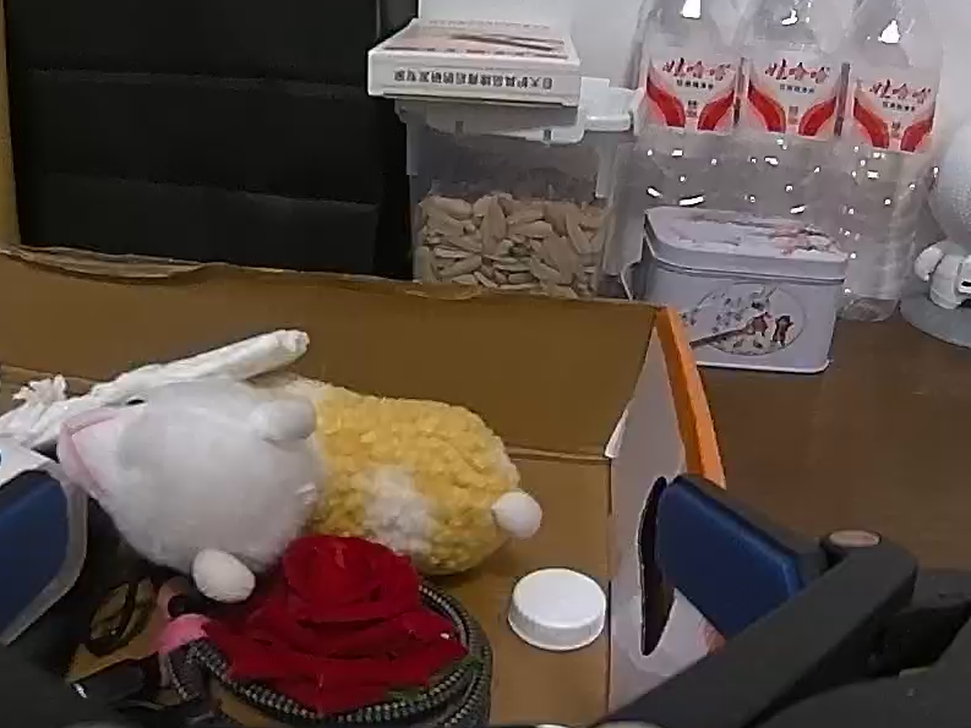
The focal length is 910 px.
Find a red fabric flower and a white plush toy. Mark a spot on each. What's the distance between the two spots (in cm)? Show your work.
Red fabric flower: pixel (339, 627), depth ≈ 20.1 cm
White plush toy: pixel (203, 472), depth ≈ 20.0 cm
Offset in the image plane ≈ 4.8 cm
Depth offset = 20.1 - 20.0 = 0.1 cm
Total distance = √(offset in the image plane² + depth offset²) = √(4.8² + 0.1²) = 4.8 cm
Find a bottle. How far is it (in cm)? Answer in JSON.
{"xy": [890, 36], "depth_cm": 45.0}
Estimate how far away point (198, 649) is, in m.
0.217
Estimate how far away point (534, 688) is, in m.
0.235
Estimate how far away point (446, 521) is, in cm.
24.9
